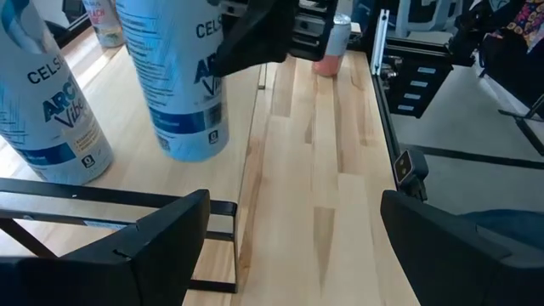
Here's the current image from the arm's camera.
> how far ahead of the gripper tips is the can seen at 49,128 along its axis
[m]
0.088 meters
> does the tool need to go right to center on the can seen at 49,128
no
